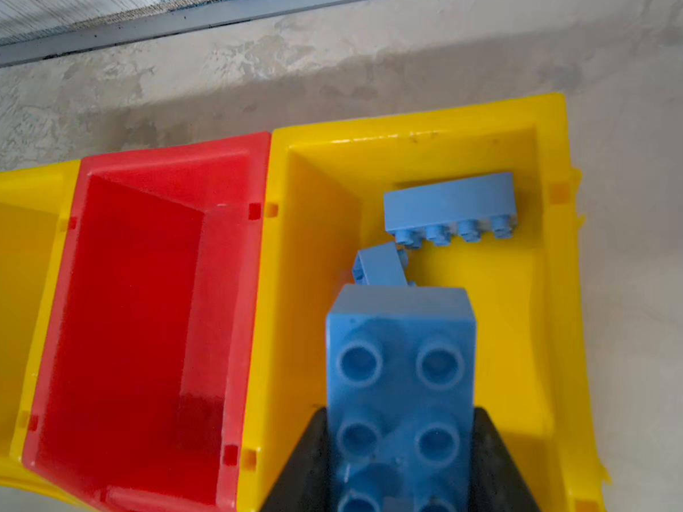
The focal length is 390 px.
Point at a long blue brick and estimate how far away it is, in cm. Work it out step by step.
Pixel: (401, 352)
Endpoints: (328, 426), (471, 426)
Span in pixels = 471 - 328 = 143 px
Actual span: about 2.9 cm
Distance = focal length * actual span / span in pixels = 390 * 2.9 / 143 = 7.9 cm
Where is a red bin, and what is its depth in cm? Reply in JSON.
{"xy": [140, 327], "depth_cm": 22.2}
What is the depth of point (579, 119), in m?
0.21
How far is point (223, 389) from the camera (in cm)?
23.7
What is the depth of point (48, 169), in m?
0.21
